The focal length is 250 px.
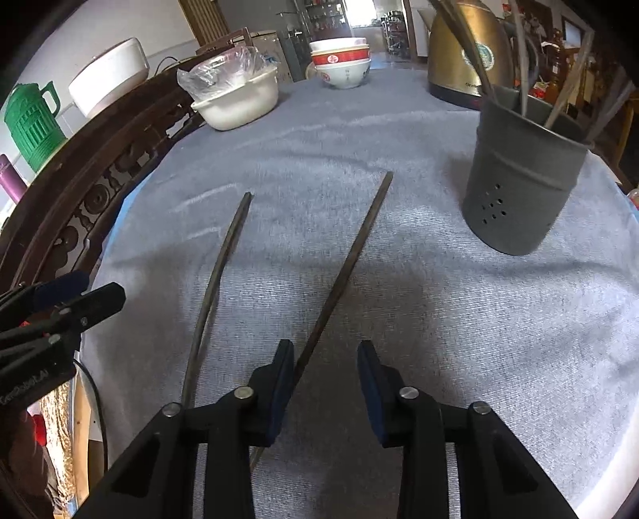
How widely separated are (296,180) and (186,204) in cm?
15.0

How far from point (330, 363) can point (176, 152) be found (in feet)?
1.72

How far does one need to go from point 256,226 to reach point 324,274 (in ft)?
0.27

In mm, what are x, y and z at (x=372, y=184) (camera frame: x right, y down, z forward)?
(43, -86, 202)

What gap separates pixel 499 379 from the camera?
0.10m

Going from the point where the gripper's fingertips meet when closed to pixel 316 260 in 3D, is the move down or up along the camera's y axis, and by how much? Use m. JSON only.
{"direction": "up", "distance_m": 0.052}

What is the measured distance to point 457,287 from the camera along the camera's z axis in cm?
13.7

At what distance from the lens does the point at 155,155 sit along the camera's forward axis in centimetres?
41.9

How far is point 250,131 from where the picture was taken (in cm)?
34.5

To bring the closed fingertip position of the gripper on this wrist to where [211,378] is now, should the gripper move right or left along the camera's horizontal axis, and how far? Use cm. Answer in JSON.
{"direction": "left", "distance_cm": 7.5}

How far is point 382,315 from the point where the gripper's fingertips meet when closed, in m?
0.04

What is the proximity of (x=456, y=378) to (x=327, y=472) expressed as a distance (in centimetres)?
8.6

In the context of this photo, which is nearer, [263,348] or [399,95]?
[263,348]

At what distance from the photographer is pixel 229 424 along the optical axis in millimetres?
59

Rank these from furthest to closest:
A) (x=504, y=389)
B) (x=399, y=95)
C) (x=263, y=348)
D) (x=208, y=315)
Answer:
(x=399, y=95)
(x=208, y=315)
(x=263, y=348)
(x=504, y=389)

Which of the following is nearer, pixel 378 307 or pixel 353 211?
pixel 378 307

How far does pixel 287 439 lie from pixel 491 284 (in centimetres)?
15.5

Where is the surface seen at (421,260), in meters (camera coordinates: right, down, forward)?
(0.065, -0.014, 0.153)

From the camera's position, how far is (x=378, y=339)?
0.14 m

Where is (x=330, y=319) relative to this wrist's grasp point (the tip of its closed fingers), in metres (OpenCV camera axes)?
(0.003, -0.014, 0.018)

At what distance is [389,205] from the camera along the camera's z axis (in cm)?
18.5

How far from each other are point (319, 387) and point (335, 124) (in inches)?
12.40

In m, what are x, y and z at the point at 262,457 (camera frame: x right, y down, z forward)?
(-0.034, 0.100, 0.111)

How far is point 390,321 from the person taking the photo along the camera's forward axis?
138mm

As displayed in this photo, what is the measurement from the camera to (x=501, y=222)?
0.408 feet

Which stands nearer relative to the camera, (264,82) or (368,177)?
(368,177)

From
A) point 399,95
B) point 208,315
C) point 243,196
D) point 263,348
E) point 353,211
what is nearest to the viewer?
point 263,348
